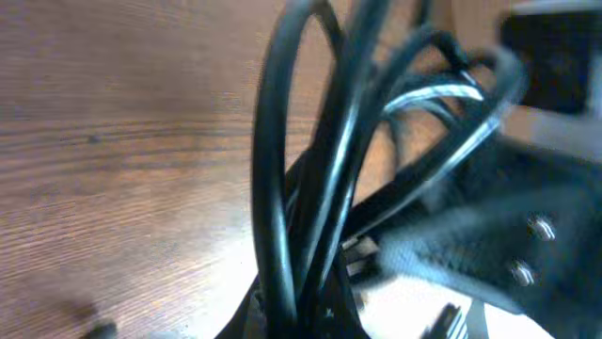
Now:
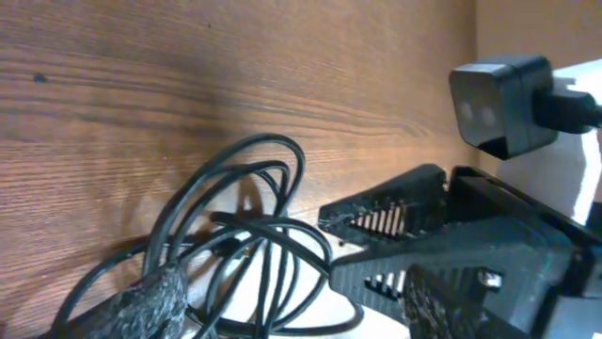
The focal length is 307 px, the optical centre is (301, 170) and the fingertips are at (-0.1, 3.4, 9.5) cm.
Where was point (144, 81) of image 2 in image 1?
[172, 126]
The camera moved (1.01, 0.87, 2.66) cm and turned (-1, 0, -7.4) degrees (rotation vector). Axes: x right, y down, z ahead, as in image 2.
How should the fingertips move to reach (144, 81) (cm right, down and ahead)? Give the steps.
Same point in image 1: (172, 126)
Lens distortion: small
Without the rotation = (172, 126) rotated by (1, 0, 7.4) degrees = (179, 104)
Parallax in x = 179 - 144 = 35 px
Pixels from centre = 179 - 301 = -122 px
Depth = (focal length * move right - pixels from centre * move ahead) / parallax = (307 * 1.01 - (-122) * 2.66) / 35 = (310.07 - (-324.52)) / 35 = 634.59 / 35 = 18.1 cm
Right of the camera: about -9.4 cm
Down from the camera: about -5.3 cm
Offset = (right, down, depth) - fingertips = (-9.4, -5.3, 18.1) - (-0.1, 3.4, 9.5) = (-9.3, -8.7, 8.6) cm
Between the fingers? no
